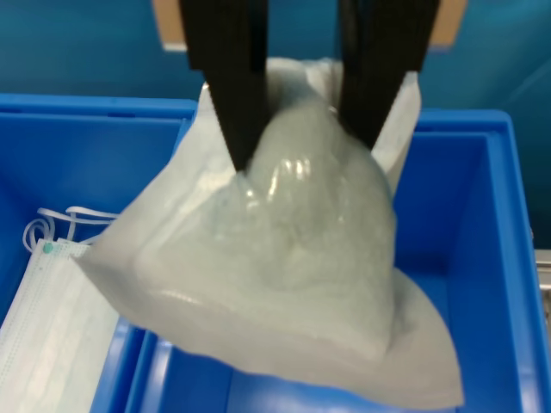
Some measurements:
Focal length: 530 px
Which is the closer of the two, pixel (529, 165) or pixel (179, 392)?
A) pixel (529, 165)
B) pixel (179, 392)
B

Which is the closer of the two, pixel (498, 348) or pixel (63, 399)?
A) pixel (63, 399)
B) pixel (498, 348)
B

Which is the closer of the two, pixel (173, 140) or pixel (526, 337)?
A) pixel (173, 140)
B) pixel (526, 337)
B

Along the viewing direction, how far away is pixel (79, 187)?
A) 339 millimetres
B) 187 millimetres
A

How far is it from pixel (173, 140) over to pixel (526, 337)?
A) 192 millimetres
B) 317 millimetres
A

